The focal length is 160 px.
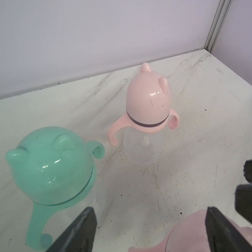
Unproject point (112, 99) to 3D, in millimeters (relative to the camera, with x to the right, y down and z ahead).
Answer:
(-34, -66, 450)

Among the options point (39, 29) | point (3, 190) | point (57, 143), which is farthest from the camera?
point (39, 29)

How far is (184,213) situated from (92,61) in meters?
0.46

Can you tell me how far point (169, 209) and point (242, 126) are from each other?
0.973ft

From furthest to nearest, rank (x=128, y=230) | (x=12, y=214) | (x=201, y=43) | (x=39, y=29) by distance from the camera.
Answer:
(x=201, y=43)
(x=39, y=29)
(x=12, y=214)
(x=128, y=230)

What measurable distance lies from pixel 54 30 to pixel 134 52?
0.778 ft

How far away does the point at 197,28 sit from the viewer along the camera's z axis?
1.937 ft

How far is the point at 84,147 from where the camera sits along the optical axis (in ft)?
0.58

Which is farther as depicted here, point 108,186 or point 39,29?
point 39,29

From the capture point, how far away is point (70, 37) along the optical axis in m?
0.44

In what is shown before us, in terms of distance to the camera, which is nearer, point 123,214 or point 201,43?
point 123,214

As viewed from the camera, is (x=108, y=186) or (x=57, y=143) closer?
(x=57, y=143)

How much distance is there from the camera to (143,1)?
17.67 inches

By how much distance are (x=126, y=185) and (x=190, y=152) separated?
0.519 ft

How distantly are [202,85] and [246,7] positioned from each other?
0.31m

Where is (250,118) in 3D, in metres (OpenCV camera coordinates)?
(0.362, -0.021, 0.411)

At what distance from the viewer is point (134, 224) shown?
0.902ft

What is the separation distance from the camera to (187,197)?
294 mm

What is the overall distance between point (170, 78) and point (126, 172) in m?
0.33

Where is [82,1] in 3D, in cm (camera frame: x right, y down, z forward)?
(-9.9, -27.4, 40.1)

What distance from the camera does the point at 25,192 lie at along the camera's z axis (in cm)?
16.1

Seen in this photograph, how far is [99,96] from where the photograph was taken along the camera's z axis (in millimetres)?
456

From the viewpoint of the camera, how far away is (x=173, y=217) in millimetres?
277
